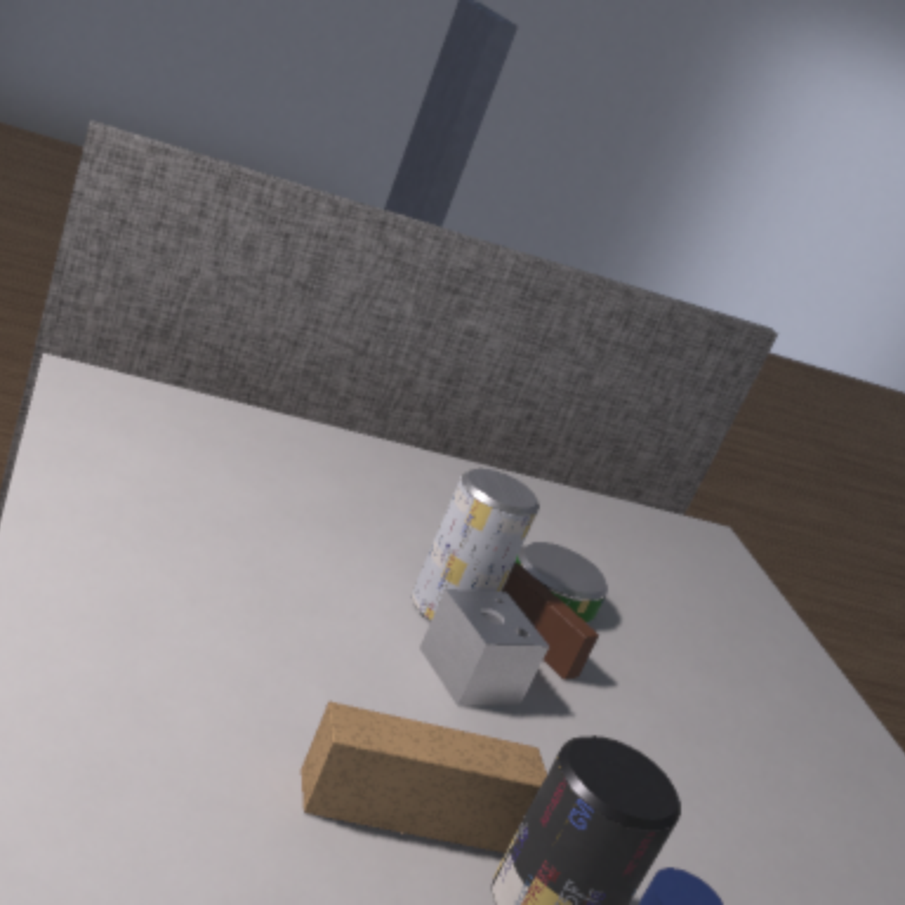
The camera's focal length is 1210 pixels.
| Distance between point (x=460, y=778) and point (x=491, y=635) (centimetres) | 16.5 centimetres |
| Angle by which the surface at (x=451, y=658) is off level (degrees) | 90° |
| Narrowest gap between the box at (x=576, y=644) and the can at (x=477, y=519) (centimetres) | 1.3 centimetres |
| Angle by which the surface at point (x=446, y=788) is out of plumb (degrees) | 0° |
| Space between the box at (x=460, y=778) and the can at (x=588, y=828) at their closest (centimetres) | 0.7 centimetres |
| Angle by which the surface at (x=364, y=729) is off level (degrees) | 0° |
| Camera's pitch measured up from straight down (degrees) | 68° |
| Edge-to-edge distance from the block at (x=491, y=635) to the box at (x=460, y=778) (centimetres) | 10.5 centimetres |
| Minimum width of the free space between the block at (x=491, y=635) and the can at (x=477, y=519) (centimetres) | 1.6 centimetres |
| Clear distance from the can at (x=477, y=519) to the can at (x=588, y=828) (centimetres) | 24.3 centimetres |
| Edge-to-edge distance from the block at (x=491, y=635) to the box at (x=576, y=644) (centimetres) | 5.2 centimetres |
